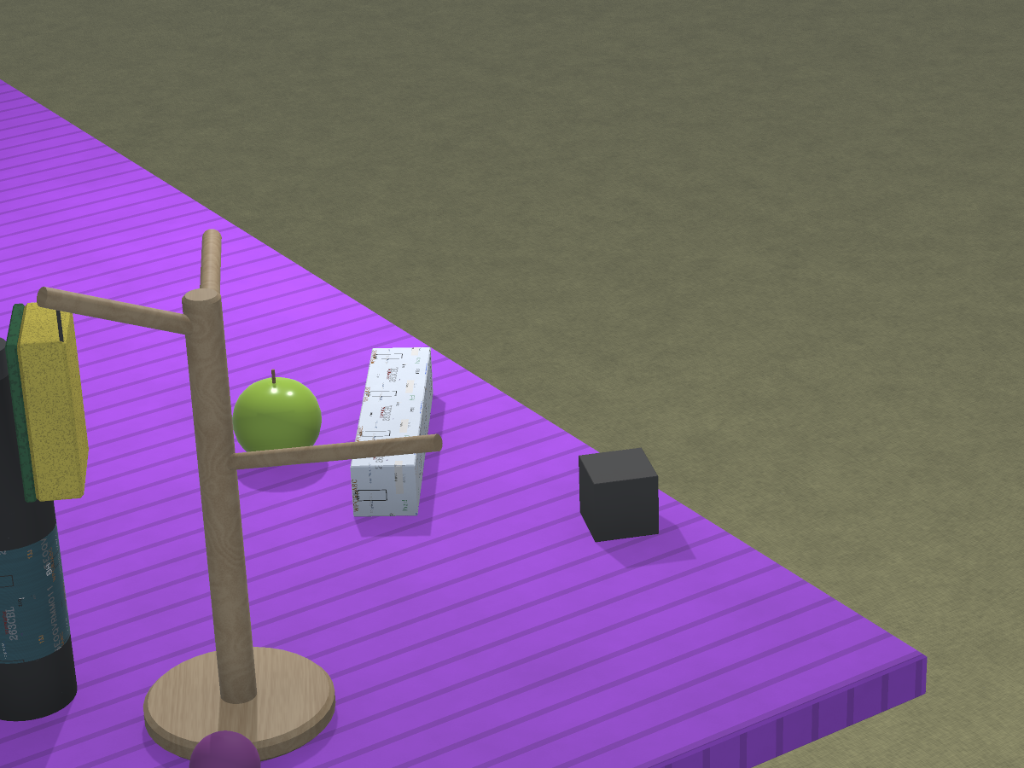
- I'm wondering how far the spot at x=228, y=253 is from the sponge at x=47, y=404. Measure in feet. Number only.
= 2.7
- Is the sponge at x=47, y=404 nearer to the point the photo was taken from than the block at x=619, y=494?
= yes
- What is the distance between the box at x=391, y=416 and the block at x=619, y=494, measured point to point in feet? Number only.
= 0.6
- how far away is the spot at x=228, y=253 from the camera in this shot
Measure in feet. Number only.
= 7.0
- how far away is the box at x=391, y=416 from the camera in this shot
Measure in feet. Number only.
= 5.7
